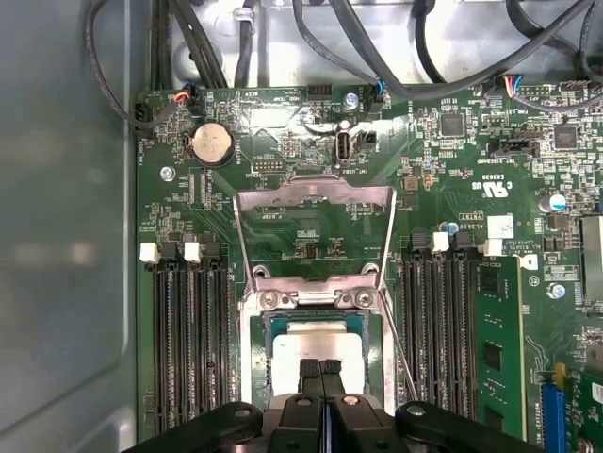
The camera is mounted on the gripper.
The cover @ <311, 189> has a depth from the camera of 0.185 m.
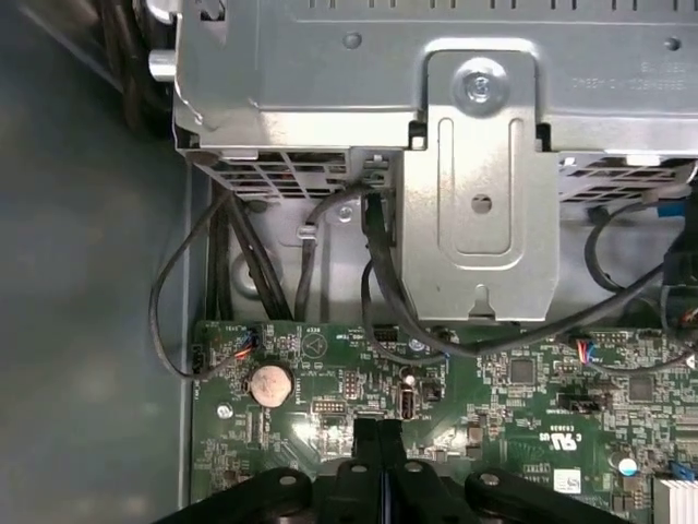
The metal drive cage @ <469, 164> has a depth from the camera of 0.133 m.
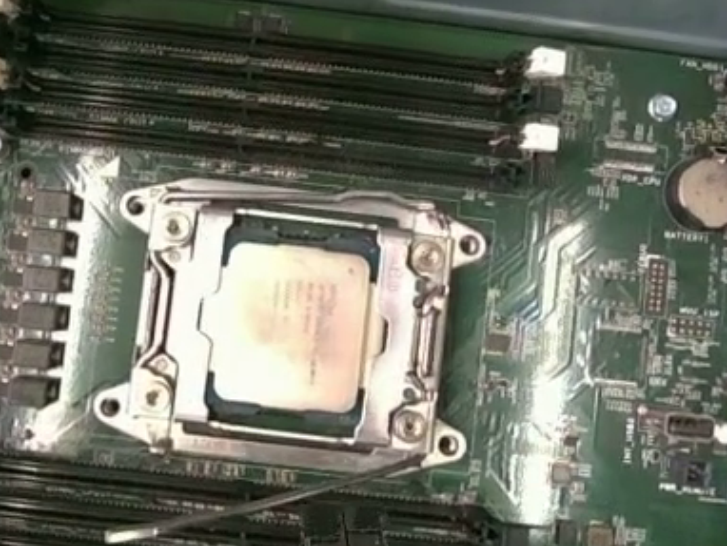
The cpu cover @ <410, 295> has a depth from the camera of 0.207 m.
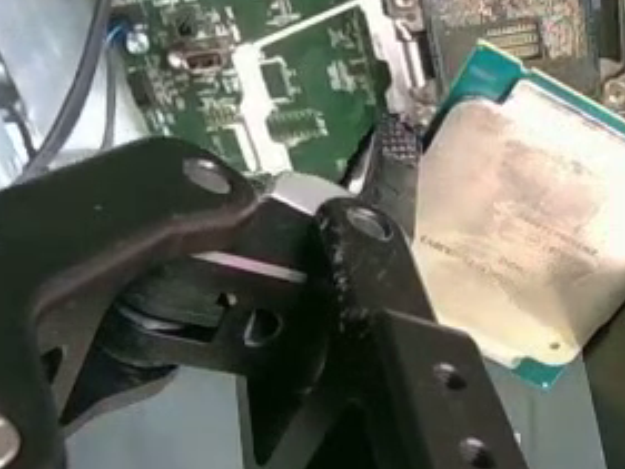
The cpu cover @ <403, 56> has a depth from the camera of 0.315 m.
